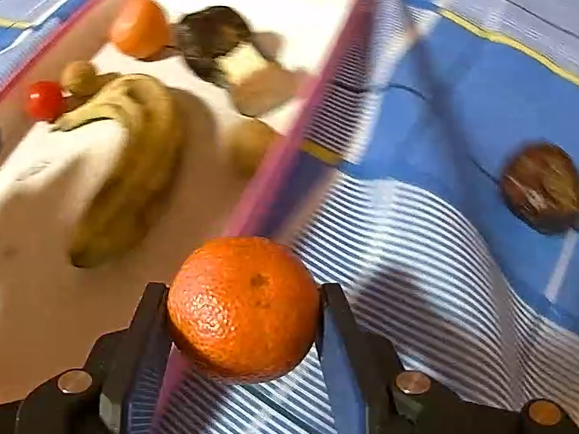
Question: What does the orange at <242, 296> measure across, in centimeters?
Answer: 3.6 cm.

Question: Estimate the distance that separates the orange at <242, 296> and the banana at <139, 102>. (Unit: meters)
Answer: 0.150 m.

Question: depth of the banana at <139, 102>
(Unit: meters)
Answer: 0.227 m.

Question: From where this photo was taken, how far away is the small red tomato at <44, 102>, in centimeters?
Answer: 25.8 cm.

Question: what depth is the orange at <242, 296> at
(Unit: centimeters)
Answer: 10.1 cm.

